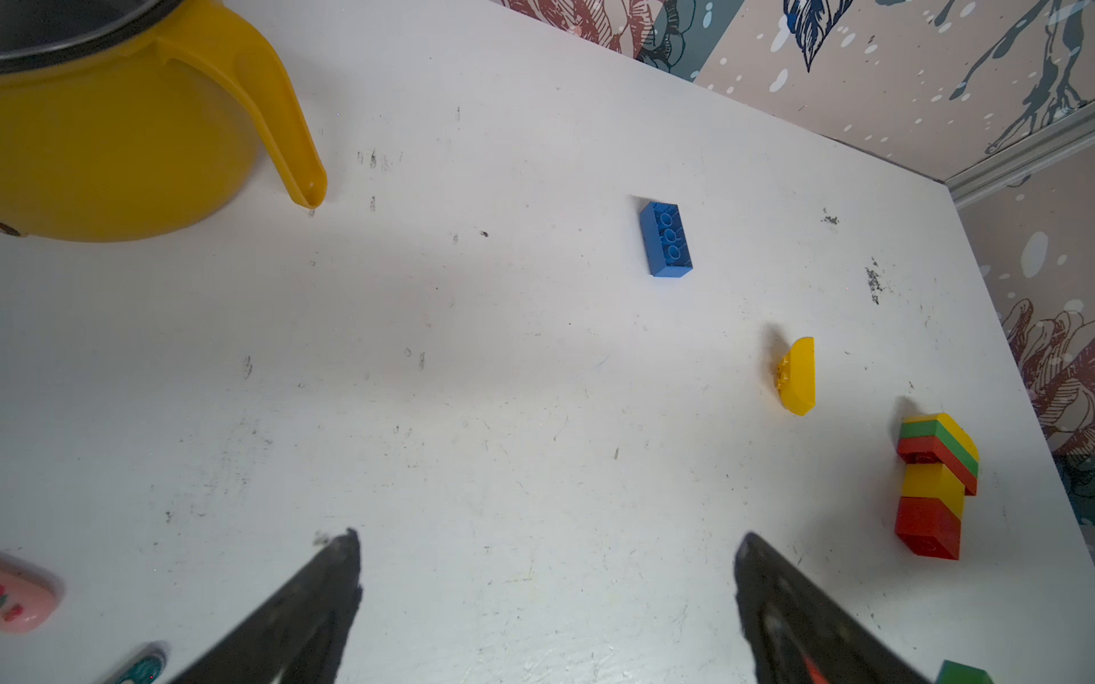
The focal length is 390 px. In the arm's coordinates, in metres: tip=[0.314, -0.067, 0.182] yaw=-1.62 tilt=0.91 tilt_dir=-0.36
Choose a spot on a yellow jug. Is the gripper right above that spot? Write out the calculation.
Yellow jug: pixel (146, 93)
Spot straight below the gripper: (447, 519)
Error right in the image ≈ -0.152 m
Error up in the image ≈ 0.159 m
Image right, in the arm's axes = (cos(yaw), sin(yaw)) = (cos(-1.62), sin(-1.62)) = (-0.049, -0.999)
Image up, in the arm's axes = (-sin(yaw), cos(yaw)) = (0.999, -0.049)
Move = error right × image right + error up × image up = -0.152 × (-0.049, -0.999) + 0.159 × (0.999, -0.049) = (0.166, 0.144) m
New position = tip + move = (0.314, -0.067) + (0.166, 0.144) = (0.480, 0.077) m
Distance to move = √(0.166² + 0.144²) = 0.220 m
Lined up (within 0.02 m)? 0.220 ≥ 0.02, so no
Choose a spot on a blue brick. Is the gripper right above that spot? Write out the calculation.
Blue brick: pixel (659, 219)
Spot straight below the gripper: (447, 519)
Error right in the image ≈ 0.167 m
Error up in the image ≈ 0.234 m
Image right, in the arm's axes = (cos(yaw), sin(yaw)) = (cos(-1.62), sin(-1.62)) = (-0.049, -0.999)
Image up, in the arm's axes = (-sin(yaw), cos(yaw)) = (0.999, -0.049)
Move = error right × image right + error up × image up = 0.167 × (-0.049, -0.999) + 0.234 × (0.999, -0.049) = (0.226, -0.178) m
New position = tip + move = (0.314, -0.067) + (0.226, -0.178) = (0.540, -0.245) m
Distance to move = √(0.226² + (-0.178)²) = 0.288 m
Lined up (within 0.02 m)? 0.288 ≥ 0.02, so no
